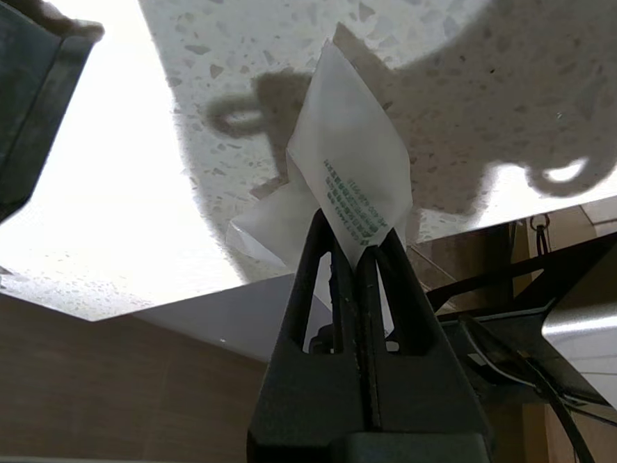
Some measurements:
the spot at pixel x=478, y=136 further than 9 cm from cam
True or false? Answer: True.
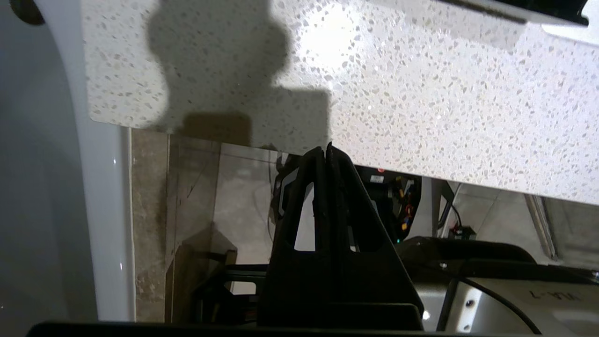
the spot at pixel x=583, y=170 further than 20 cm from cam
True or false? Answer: True.
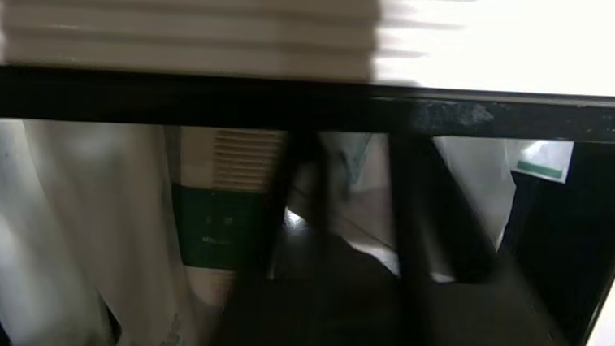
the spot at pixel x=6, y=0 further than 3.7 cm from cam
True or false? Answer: True.
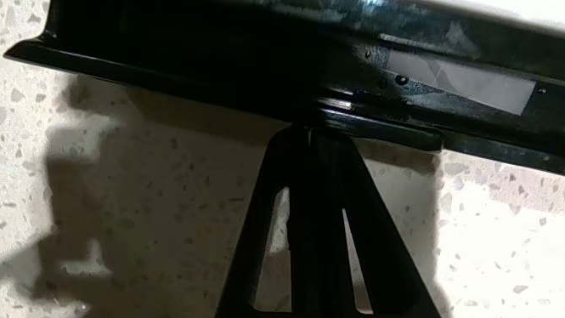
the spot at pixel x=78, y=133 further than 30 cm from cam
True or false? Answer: False.
